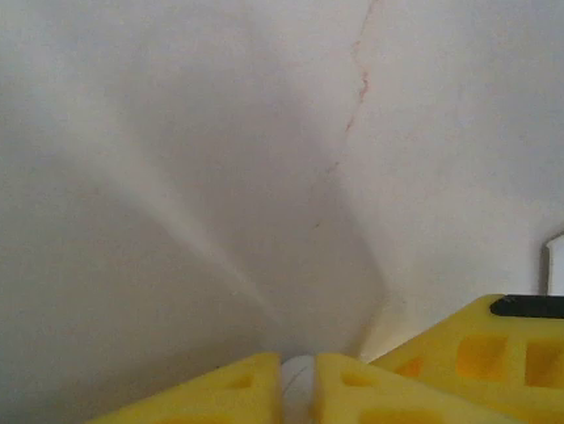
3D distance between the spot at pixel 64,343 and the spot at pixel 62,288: 0.9 centimetres
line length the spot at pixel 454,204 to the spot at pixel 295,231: 5.7 centimetres
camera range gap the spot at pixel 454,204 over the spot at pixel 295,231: 3.5 centimetres
